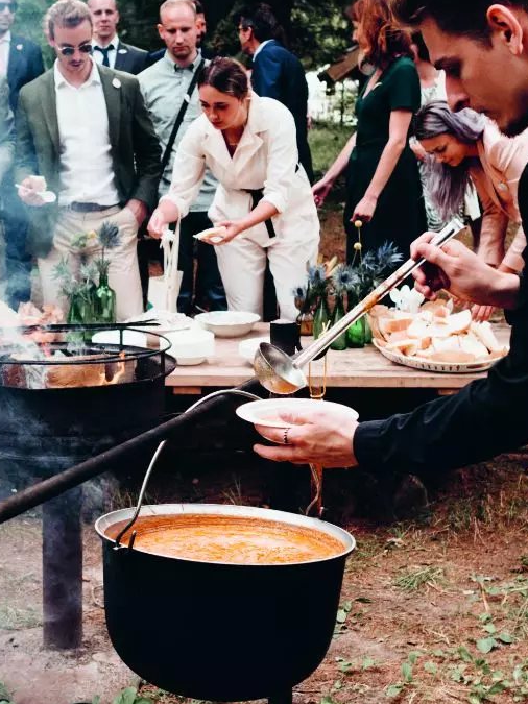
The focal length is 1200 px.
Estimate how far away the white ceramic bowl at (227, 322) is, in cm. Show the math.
Edge pixels: (200, 322), (264, 322)
Actual size ≈ 33.8 cm
Apparent size = 264 − 200 = 64 px
Distance from the camera = focal length × actual size ÷ apparent size = 1200 × 33.8 ÷ 64 = 633.8 cm
